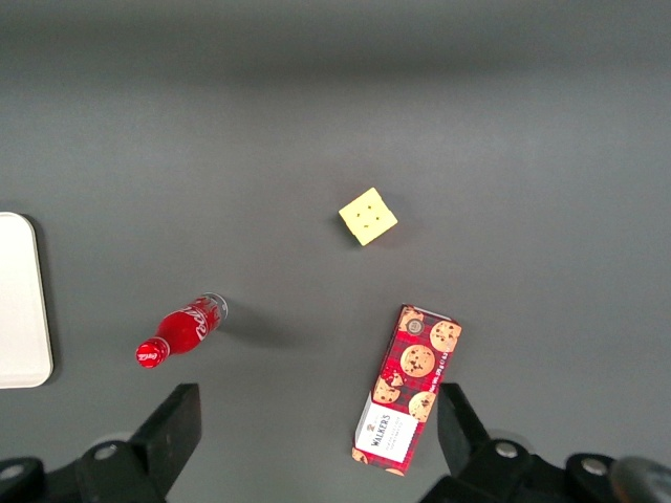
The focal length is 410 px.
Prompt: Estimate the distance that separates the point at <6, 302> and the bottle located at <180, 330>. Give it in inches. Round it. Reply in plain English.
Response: Straight-line distance, the point at <6, 302> to the bottle located at <180, 330>: 14 inches.

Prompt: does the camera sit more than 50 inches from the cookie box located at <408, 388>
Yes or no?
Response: no

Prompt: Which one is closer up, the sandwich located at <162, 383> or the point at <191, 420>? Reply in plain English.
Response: This photo doesn't show any sandwich.

